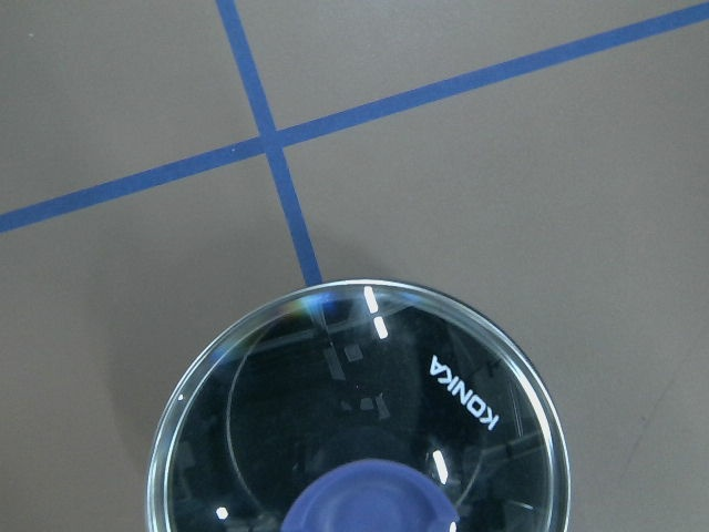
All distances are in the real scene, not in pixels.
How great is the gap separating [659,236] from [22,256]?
0.37m

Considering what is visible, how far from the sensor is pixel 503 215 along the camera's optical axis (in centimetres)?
30.3

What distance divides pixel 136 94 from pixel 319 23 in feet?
0.37

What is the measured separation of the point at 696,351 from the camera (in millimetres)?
309

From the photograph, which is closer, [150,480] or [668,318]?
[150,480]

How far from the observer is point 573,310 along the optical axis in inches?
12.02

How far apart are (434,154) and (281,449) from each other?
0.596ft

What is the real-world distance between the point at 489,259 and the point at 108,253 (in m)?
0.22

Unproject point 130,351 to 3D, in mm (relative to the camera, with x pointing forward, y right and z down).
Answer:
(295, -129, 48)

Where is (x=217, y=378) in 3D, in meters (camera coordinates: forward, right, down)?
(0.231, -0.061, 0.050)

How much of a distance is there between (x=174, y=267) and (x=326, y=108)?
0.13 metres

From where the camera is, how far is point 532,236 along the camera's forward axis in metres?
0.30

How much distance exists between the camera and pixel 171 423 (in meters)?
0.22

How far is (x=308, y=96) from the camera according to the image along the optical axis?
29.7cm

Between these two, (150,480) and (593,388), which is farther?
(593,388)

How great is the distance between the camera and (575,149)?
304 millimetres

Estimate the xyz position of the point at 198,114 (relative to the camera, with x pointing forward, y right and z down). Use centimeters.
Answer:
(29.4, -8.9, -8.8)

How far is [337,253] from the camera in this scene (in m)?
0.30

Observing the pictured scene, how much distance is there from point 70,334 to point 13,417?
0.06 m

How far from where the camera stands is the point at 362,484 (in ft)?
0.54
